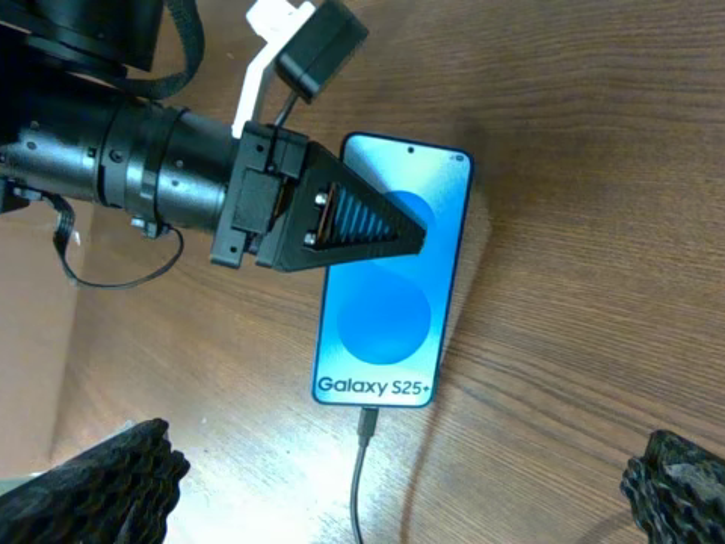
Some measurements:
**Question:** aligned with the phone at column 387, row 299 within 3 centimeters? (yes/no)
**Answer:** No.

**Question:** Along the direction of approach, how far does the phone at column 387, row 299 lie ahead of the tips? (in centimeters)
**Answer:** Around 18.1 centimeters.

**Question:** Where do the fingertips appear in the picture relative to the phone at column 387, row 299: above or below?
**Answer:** Below.

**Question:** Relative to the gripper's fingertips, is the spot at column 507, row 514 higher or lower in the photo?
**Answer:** Lower.

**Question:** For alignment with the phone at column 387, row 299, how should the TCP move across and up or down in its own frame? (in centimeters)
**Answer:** Left 1.5 centimeters / down 6.3 centimeters.

